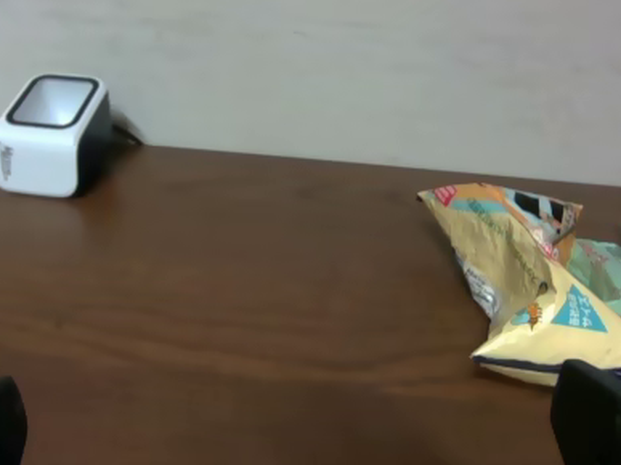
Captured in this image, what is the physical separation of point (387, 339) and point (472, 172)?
0.338m

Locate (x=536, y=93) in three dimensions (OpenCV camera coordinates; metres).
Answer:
(0.249, -0.154, 0.589)

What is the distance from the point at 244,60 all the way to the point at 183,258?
260mm

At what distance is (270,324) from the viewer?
36.6cm

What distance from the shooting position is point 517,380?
1.127 feet

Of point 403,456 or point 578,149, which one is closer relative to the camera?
point 403,456

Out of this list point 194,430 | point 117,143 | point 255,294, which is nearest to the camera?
point 194,430

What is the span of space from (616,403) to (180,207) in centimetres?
45.3

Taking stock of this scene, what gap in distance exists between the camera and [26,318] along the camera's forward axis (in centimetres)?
34.5

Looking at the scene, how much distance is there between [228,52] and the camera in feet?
1.856

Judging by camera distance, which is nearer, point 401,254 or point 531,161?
point 401,254

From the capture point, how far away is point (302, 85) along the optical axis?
0.585m

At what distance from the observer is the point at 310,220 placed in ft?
1.637

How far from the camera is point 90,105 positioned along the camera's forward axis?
48.4 cm

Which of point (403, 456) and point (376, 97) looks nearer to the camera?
point (403, 456)

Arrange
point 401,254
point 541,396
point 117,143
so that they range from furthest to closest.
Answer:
point 117,143 > point 401,254 > point 541,396

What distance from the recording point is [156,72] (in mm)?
579

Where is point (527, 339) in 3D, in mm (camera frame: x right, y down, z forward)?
(125, 62, 310)

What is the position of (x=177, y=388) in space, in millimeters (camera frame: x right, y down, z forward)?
(-80, 94, 309)

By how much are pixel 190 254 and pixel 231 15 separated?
10.82 inches

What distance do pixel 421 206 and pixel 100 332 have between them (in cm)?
34.0

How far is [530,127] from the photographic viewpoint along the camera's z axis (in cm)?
60.9

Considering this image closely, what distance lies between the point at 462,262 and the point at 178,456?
262 millimetres
